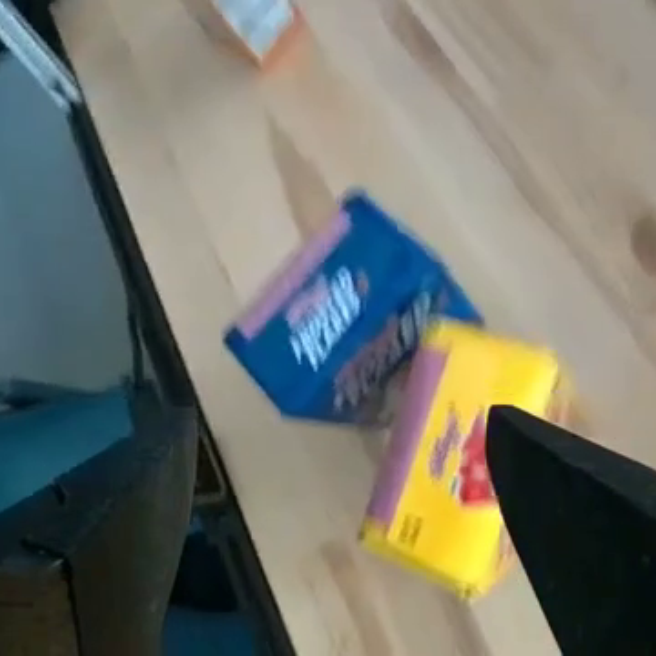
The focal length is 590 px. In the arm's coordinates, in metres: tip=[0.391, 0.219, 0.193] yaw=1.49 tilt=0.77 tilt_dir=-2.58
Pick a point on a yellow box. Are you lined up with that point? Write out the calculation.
Yellow box: at (460, 454)
Going straight down, the gripper lands at: (451, 442)
Gap right in the picture ≈ 0.002 m
Gap up in the picture ≈ -0.004 m
Picture right, in the arm's axes = (cos(yaw), sin(yaw)) = (cos(1.49), sin(1.49)) = (0.081, 0.997)
Picture up, in the arm's axes = (-sin(yaw), cos(yaw)) = (-0.997, 0.081)
Move = gap right · picture right + gap up · picture up = 0.002 · (0.081, 0.997) + (-0.004) · (-0.997, 0.081) = (0.004, 0.002) m
Goal = tip + move = (0.391, 0.219) + (0.004, 0.002) = (0.395, 0.221) m
Distance to move = √(0.004² + 0.002²) = 0.004 m
Lined up (within 0.02 m)? 0.004 < 0.02, so yes
